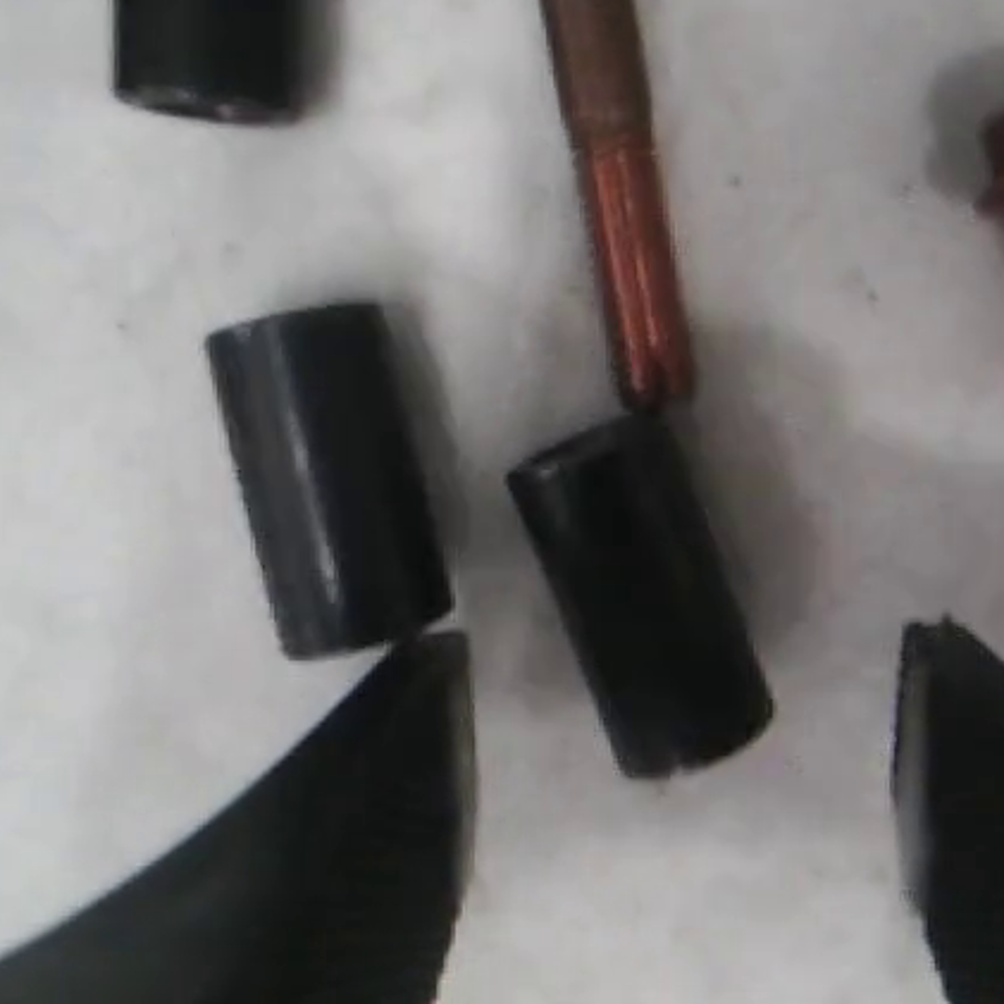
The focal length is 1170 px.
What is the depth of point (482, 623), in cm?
13.8
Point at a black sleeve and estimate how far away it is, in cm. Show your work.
Location: (640, 592)
Edges: (581, 432), (709, 764)
Span in the image = √((709 - 581)² + (764 - 432)²) = 356 px
Physical span ≈ 3.7 cm
Depth = focal length · physical span / span in the image = 1170 · 3.7 / 356 = 12.2 cm
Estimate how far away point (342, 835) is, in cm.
7.9
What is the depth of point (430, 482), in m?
0.136
